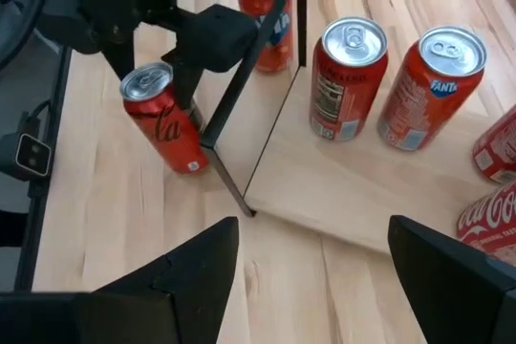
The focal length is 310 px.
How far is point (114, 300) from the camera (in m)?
0.04
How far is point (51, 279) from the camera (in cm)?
34.4
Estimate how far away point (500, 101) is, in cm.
42.3
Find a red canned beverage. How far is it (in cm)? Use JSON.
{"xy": [161, 119], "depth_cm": 29.5}
